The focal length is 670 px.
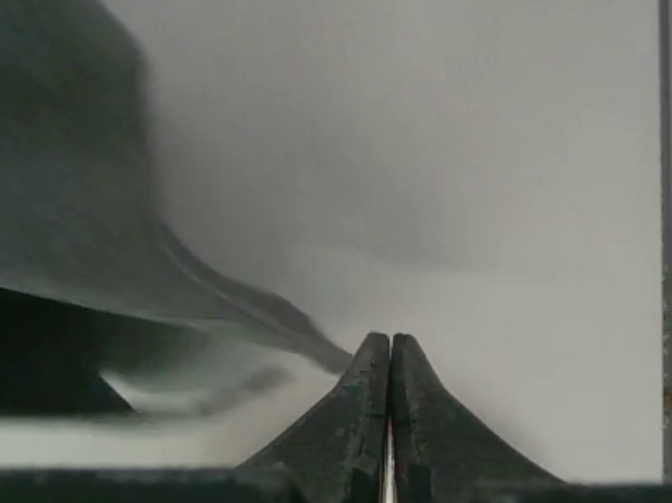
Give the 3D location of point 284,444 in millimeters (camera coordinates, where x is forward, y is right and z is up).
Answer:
(86, -6, -25)

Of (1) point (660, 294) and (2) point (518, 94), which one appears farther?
(2) point (518, 94)

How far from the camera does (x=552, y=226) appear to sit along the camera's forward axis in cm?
42.4

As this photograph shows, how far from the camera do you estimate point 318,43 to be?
0.465m

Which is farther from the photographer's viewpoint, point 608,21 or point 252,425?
point 608,21

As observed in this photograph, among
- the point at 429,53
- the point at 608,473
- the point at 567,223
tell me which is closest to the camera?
the point at 608,473

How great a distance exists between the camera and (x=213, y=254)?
16.86 inches

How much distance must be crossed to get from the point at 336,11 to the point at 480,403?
11.26 inches

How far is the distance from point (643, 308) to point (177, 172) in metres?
0.313

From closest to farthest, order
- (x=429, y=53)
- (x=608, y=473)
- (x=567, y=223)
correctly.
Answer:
1. (x=608, y=473)
2. (x=567, y=223)
3. (x=429, y=53)

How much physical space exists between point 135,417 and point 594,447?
0.277 meters

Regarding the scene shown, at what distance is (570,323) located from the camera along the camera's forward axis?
0.407 meters

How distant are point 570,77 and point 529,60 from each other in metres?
0.031

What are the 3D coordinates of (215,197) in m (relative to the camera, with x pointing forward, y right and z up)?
(0.438, -0.077, 0.034)

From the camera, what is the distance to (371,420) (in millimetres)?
94

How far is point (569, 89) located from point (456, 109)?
0.265 feet

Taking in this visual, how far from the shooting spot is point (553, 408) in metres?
0.393

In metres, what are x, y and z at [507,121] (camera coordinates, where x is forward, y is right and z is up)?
(0.445, 0.117, 0.088)

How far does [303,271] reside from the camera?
42.3cm

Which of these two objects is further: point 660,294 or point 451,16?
point 451,16

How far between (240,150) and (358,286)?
12.0 centimetres

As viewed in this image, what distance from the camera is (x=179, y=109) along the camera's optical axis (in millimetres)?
456

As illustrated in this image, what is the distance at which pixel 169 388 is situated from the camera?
408mm
